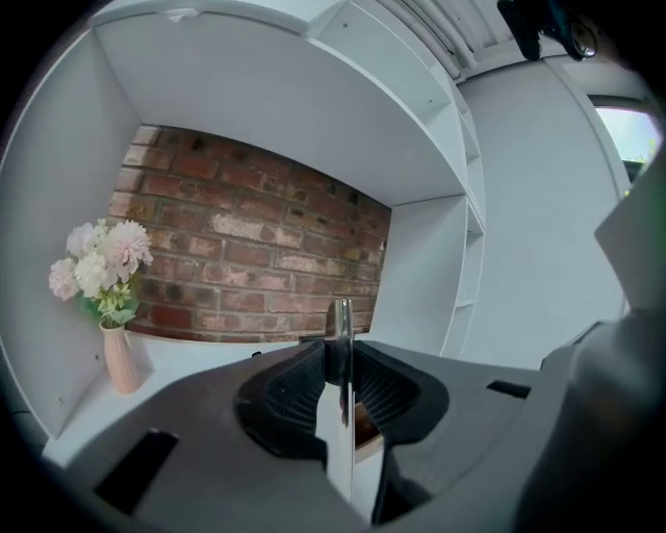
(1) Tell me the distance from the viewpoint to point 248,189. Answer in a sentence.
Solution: Point 248,189 is at a depth of 13.1 inches.
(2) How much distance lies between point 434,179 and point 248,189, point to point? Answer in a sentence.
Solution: The distance from point 434,179 to point 248,189 is 16.9 inches.
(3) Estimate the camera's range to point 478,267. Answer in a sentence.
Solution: The photo places point 478,267 at a depth of 17.5 inches.
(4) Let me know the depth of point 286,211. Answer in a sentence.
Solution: Point 286,211 appears at a camera distance of 15.4 inches.
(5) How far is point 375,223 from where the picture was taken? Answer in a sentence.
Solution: Seen from the camera, point 375,223 lies at a depth of 22.0 inches.
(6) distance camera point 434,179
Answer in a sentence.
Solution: Point 434,179 lies at roughly 11.1 inches from the camera.
